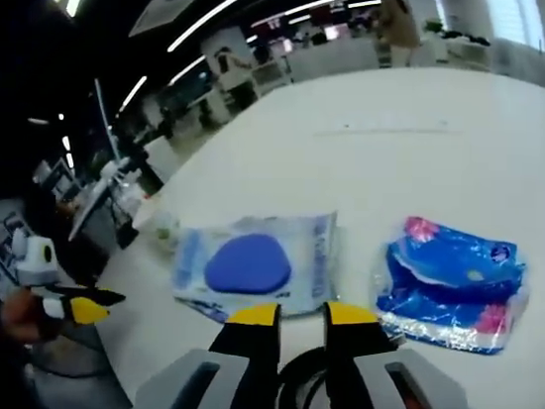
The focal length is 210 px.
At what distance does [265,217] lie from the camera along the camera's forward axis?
0.255m

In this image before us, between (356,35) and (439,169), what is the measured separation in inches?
126.86

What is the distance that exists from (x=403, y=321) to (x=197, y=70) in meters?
4.778

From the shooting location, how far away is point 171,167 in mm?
1651

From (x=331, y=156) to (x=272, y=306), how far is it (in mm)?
273

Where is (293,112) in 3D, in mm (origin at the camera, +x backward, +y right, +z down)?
(-559, 56, -263)

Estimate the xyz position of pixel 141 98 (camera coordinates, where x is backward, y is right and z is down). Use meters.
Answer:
(-3.720, -3.100, -2.436)

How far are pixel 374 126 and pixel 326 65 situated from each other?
746mm

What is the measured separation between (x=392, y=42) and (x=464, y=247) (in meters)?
2.763

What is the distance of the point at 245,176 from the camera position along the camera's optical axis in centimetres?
38.7

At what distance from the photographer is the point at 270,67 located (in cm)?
228.5

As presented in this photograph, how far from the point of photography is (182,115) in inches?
162.70

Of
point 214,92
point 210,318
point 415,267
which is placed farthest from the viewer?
point 214,92

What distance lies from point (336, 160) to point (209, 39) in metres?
4.694

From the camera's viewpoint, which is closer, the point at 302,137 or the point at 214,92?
the point at 302,137

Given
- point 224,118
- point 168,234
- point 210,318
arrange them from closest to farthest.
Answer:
point 210,318
point 168,234
point 224,118

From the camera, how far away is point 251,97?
2.940m

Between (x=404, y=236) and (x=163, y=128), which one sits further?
(x=163, y=128)

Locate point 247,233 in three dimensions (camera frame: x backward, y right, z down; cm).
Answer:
(-25.2, -3.1, 3.4)

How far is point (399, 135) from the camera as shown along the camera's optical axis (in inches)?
11.34

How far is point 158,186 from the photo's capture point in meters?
0.652

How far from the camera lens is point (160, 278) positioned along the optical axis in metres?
0.283

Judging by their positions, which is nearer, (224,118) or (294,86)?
(294,86)
